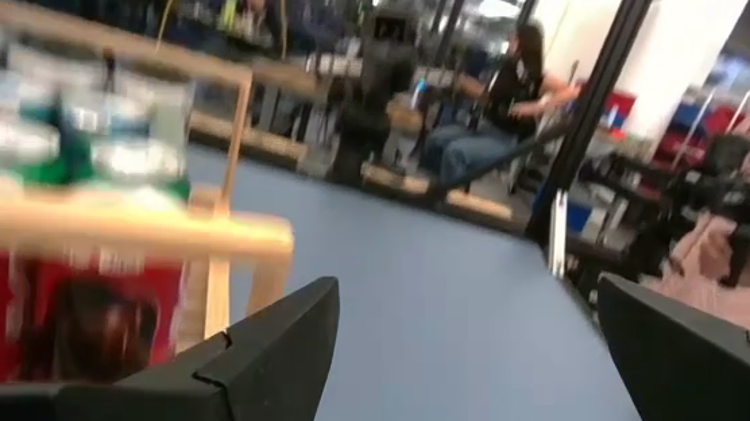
- Based on the wrist camera, what up or down move of the end effector aligns it with the green can at (27,162)? I need it in meters. Number only. Use signs: + is up.
= +0.003
- Left or right: where is the green can at (27,162) relative to the jaws?
= left
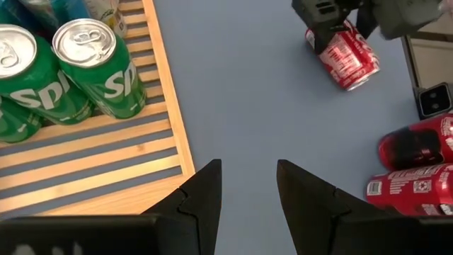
- Based on the wrist camera, what up or down move of the end effector aligns it with the green can at (92,52)? I need it in meters. Number only. Positive means up.
= +0.050
- Left or right: where is the green can at (92,52) relative to the jaws?
= left
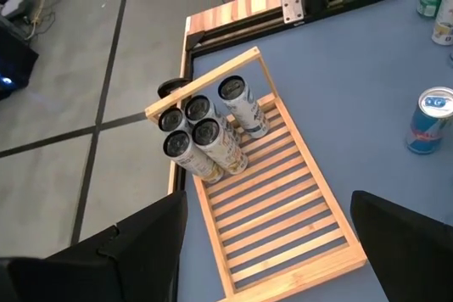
- Left or right: where is the white can at (180,148) relative to the jaws?
= left
